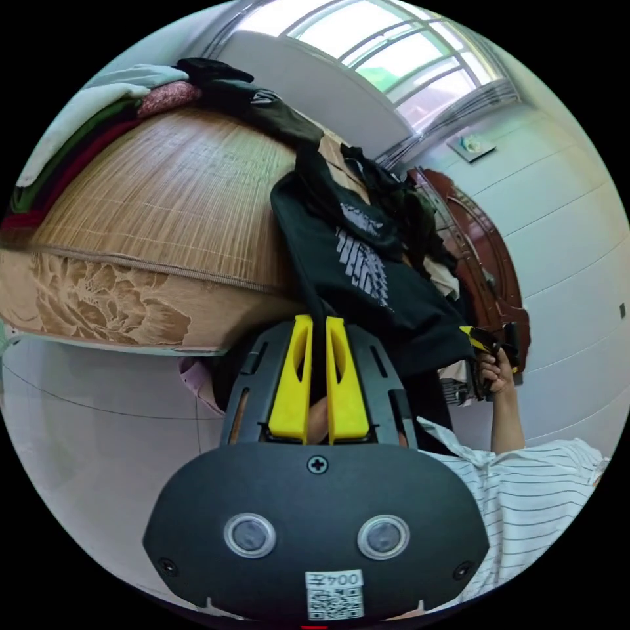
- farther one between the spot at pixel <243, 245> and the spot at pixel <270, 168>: spot at pixel <270, 168>
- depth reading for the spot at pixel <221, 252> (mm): 263
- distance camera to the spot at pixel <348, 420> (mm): 65
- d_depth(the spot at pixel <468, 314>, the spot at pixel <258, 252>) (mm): 667
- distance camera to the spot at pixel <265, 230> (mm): 332
